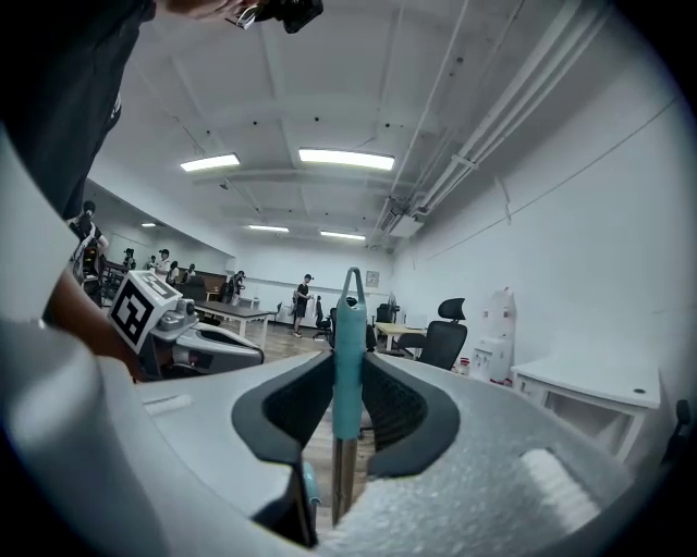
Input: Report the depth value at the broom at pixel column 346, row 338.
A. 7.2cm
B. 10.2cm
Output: B
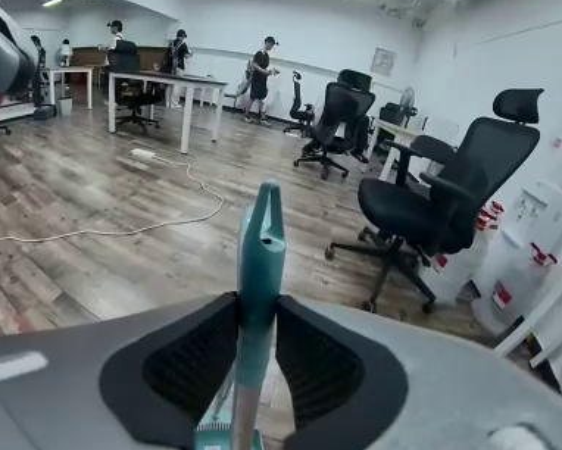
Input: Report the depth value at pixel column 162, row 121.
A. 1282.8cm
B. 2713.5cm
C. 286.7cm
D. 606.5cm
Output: C
